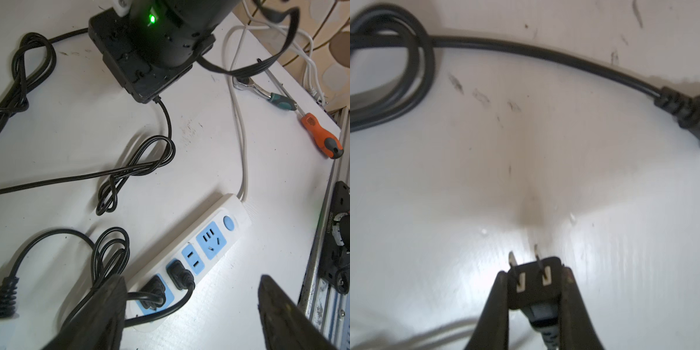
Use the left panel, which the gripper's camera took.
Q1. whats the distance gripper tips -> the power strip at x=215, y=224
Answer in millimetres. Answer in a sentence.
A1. From the fingertips, the distance to the power strip at x=215, y=224 comes to 166 millimetres.

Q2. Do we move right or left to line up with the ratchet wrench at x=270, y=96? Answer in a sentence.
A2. Compared with the jaws, the ratchet wrench at x=270, y=96 is off to the right.

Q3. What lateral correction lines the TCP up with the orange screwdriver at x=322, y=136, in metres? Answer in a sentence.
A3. The TCP must translate sideways to align with the orange screwdriver at x=322, y=136, by 0.268 metres to the right.

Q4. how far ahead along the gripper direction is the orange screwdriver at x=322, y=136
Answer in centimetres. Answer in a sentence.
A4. Projected onto the approach axis, the distance from the fingertips to the orange screwdriver at x=322, y=136 comes to 32.9 centimetres.

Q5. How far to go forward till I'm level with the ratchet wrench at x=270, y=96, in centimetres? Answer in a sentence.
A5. The remaining forward travel before the fingers are even with the ratchet wrench at x=270, y=96 is 34.5 centimetres.

